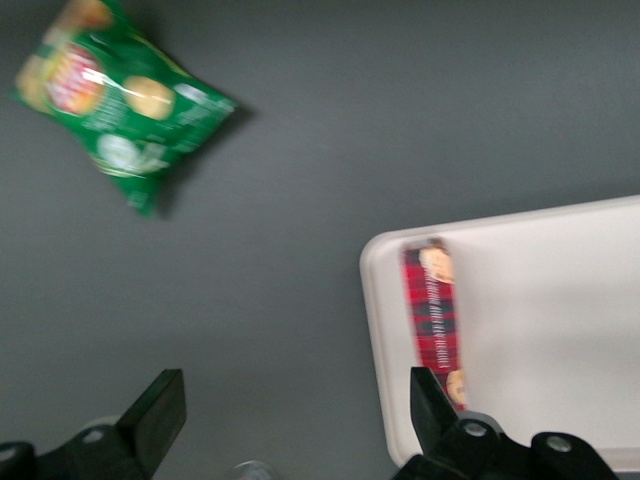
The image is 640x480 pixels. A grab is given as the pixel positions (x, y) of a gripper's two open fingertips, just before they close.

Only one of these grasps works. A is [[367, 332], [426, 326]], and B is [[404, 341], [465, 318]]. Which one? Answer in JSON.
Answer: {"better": "B", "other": "finger_hits_object"}

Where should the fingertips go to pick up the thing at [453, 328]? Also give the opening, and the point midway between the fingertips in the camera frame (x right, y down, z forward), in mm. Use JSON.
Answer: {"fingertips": [[401, 330], [465, 324]], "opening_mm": 61, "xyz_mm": [108, 80, 378]}

